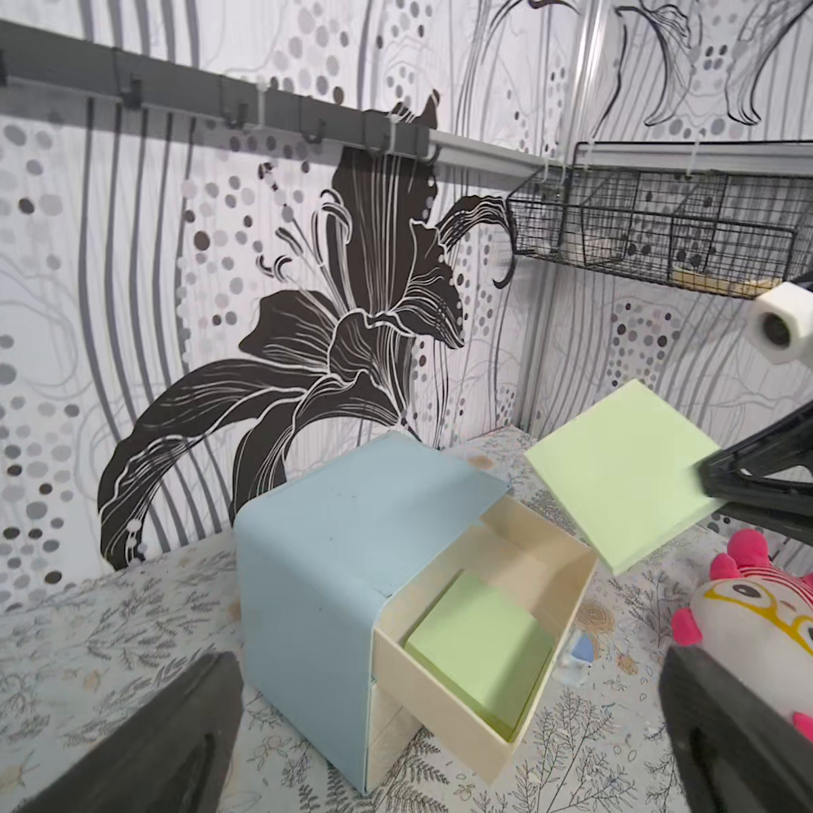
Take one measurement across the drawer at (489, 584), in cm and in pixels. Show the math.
Actual size: about 17.2 cm
Opposite edges: (430, 729), (522, 505)
Size in the image = sqrt((522 - 430)^2 + (729 - 505)^2) = 242 px
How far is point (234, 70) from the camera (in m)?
0.41
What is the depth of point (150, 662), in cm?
38.1
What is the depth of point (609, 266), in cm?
66.6
